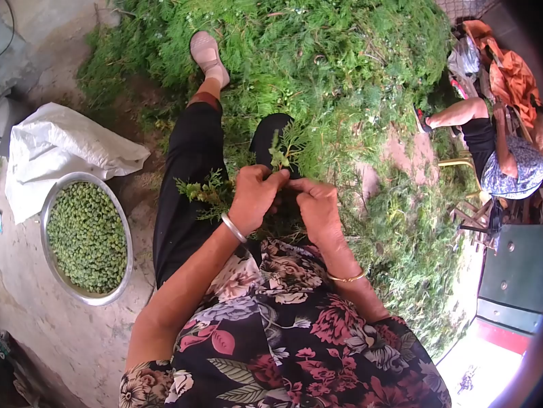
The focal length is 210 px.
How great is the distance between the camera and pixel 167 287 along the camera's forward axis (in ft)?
0.786

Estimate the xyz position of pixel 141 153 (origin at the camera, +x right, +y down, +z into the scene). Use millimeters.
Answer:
(-469, -185, 641)

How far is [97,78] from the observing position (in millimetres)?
538

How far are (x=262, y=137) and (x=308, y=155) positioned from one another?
16.6 cm

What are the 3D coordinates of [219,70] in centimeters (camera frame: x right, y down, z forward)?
(-16.1, -43.7, 57.0)

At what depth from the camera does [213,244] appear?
0.274 metres

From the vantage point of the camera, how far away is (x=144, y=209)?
0.646 meters

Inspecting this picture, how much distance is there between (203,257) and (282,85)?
0.652m

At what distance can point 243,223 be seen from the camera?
290 millimetres

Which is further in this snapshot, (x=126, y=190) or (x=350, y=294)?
(x=126, y=190)

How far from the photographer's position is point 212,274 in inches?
10.52

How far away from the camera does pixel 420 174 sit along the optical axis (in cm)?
90.8

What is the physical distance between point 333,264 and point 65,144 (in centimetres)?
81.1

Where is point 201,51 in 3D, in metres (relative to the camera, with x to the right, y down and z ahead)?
(-0.214, -0.500, 0.522)

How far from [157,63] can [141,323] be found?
79.2 centimetres

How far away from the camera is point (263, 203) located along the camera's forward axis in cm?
30.4

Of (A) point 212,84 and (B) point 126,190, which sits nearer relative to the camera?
(A) point 212,84

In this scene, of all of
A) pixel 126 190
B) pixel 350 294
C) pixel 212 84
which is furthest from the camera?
pixel 126 190

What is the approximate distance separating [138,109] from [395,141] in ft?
3.774

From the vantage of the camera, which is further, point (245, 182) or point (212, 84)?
point (212, 84)

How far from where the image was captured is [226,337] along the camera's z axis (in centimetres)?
18.3

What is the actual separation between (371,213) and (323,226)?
619 mm

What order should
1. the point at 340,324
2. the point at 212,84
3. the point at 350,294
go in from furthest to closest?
the point at 212,84
the point at 350,294
the point at 340,324
